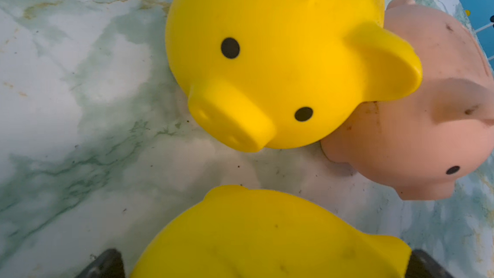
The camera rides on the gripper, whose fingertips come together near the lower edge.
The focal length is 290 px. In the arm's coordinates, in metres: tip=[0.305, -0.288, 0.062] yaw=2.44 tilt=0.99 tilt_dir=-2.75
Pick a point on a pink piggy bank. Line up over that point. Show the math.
Pink piggy bank: at (416, 141)
Spot straight below the gripper: (258, 266)
Offset right in the image ≈ 0.098 m
Offset up in the image ≈ 0.051 m
Image right, in the arm's axes = (cos(yaw), sin(yaw)) = (cos(2.44), sin(2.44)) = (-0.764, 0.645)
Image up, in the arm's axes = (-sin(yaw), cos(yaw)) = (-0.645, -0.764)
Move = offset right · image right + offset up · image up = 0.098 · (-0.764, 0.645) + 0.051 · (-0.645, -0.764) = (-0.108, 0.024) m
New position = tip + move = (0.305, -0.288) + (-0.108, 0.024) = (0.197, -0.264) m
Length of the move = √((-0.108)² + 0.024²) = 0.111 m
Already lined up (within 0.02 m)? 0.111 ≥ 0.02, so no
